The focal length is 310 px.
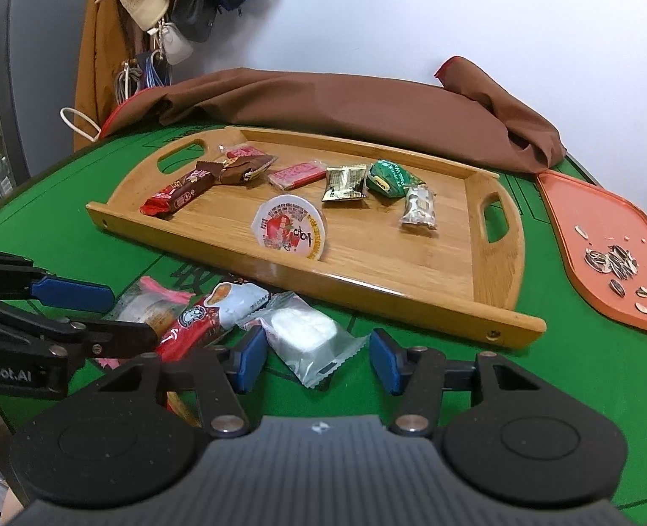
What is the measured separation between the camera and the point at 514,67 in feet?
2.249

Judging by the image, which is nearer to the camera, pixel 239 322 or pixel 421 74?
pixel 239 322

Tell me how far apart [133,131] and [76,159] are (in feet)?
0.489

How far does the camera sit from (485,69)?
730 mm

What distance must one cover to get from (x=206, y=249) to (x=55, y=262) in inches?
6.72

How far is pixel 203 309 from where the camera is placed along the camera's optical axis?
0.544ft

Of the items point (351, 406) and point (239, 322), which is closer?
point (351, 406)

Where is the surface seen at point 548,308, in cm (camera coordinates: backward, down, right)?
(-20.2, 3.7, 17.8)

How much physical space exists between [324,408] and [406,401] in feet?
0.295

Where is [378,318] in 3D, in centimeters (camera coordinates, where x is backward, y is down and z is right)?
(-19.3, 3.4, 3.4)

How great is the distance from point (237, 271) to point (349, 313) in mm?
79

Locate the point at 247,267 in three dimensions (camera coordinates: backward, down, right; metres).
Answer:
(-0.202, 0.003, -0.049)

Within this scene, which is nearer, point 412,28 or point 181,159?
point 181,159

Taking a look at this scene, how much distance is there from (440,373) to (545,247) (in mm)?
276

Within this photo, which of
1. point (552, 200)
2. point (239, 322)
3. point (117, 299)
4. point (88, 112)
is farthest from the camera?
point (88, 112)

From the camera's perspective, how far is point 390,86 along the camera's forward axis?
0.502 m

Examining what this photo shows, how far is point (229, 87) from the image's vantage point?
1.633 ft

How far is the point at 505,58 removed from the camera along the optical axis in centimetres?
68.1

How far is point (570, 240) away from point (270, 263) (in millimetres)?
324

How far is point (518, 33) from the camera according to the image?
2.010 ft

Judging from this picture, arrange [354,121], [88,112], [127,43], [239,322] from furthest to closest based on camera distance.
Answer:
[88,112]
[127,43]
[354,121]
[239,322]

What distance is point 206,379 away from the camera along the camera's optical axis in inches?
3.01

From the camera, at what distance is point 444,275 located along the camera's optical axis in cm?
21.4
